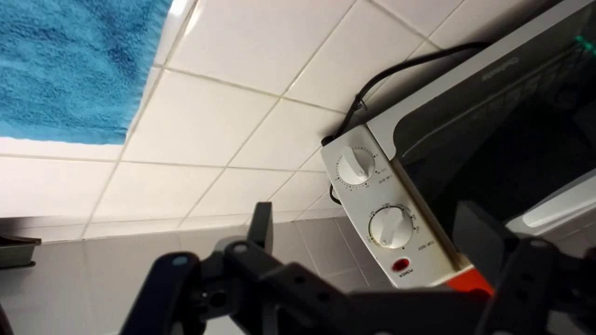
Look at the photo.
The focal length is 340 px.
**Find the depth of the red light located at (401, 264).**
0.315 m

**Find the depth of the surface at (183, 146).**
0.318 m

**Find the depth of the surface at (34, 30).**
0.180 m

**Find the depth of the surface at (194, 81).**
0.261 m

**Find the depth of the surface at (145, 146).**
0.298 m

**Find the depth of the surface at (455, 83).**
0.348 m

